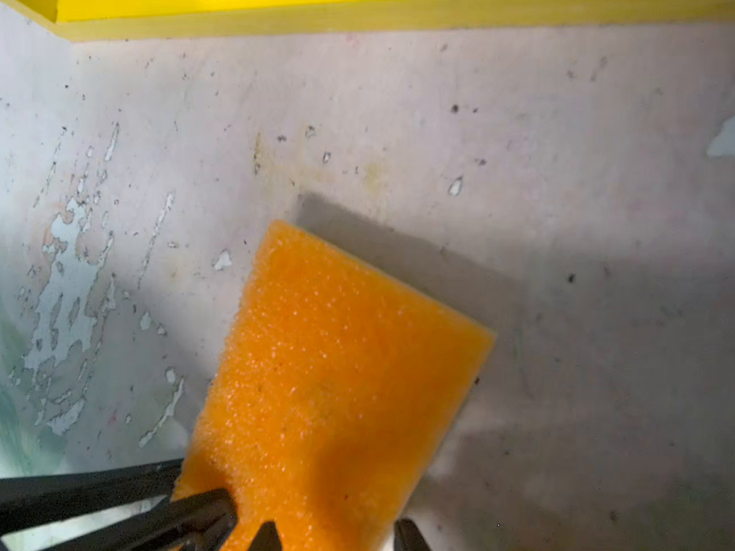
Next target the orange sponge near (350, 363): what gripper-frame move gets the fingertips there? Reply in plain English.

To get to the orange sponge near (350, 363): 0.3 inches to the right, 1.2 inches up and 1.0 inches forward.

